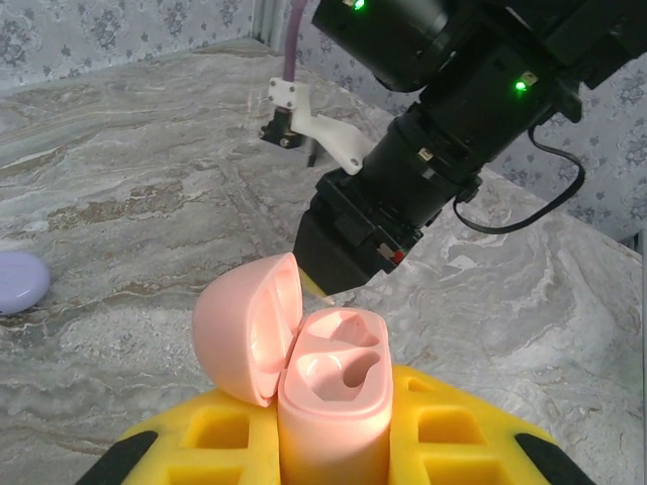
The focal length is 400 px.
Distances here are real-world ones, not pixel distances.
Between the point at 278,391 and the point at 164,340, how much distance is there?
9.84 inches

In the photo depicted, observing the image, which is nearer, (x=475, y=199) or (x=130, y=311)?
(x=130, y=311)

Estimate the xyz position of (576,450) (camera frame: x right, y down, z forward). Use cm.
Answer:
(19.8, 16.5, 31.2)

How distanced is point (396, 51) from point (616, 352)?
39.0 centimetres

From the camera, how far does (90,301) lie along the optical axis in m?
0.293

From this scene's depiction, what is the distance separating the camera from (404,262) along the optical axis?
0.408 metres

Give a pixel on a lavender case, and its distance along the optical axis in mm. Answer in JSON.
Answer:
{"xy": [20, 281], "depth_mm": 272}

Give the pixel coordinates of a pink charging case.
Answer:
[334,399]

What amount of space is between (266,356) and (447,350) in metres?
0.307

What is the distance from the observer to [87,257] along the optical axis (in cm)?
31.8

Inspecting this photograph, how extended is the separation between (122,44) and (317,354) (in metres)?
0.626

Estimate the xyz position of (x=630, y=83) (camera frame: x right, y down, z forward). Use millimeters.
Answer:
(398, -211, 517)

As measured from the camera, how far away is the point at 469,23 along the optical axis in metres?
0.184

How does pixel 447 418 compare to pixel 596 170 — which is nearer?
pixel 447 418

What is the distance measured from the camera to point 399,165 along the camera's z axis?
0.223 meters

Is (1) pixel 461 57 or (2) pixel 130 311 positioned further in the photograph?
(2) pixel 130 311

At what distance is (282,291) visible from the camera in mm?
90

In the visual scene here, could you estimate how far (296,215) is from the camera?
0.416m

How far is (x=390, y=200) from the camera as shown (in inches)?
9.21
